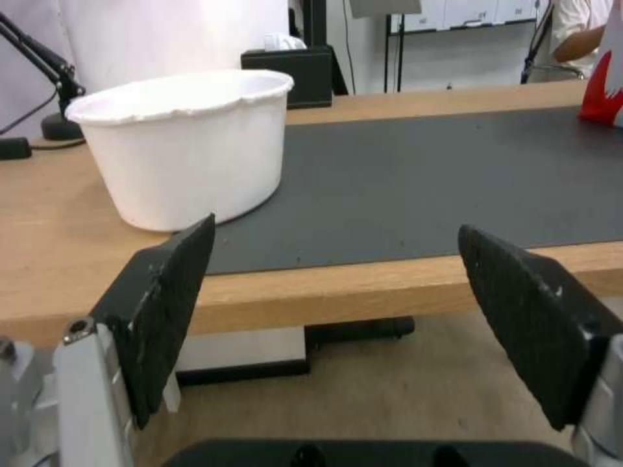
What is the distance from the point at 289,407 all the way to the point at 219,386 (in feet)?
0.88

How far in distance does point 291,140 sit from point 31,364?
0.47 meters

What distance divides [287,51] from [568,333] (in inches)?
27.69

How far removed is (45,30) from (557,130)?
3.398 feet

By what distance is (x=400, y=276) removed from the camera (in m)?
0.25

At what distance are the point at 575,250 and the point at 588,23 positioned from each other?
2.13 m

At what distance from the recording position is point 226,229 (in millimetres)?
313

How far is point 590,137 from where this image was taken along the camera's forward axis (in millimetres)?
470

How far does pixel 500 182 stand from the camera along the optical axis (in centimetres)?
36.7

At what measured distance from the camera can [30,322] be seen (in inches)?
9.54

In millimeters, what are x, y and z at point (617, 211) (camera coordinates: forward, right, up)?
(305, 299, 16)

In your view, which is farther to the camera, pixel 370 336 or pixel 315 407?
pixel 370 336

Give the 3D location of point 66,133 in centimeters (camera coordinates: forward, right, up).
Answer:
(60.0, -46.6, 14.3)

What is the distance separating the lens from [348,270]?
0.862ft

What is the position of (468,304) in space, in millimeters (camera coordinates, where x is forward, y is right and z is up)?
(252, 127, -43)

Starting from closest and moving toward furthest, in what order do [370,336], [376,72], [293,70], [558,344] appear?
[558,344] → [293,70] → [370,336] → [376,72]

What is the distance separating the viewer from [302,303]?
0.25 m

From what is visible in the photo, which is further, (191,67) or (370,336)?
(370,336)

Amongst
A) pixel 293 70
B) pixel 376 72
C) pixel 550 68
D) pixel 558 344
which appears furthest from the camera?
pixel 376 72

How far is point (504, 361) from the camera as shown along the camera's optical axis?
116.0cm

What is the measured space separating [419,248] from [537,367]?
0.640 ft

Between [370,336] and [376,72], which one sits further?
[376,72]

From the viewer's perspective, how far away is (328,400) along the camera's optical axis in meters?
1.08
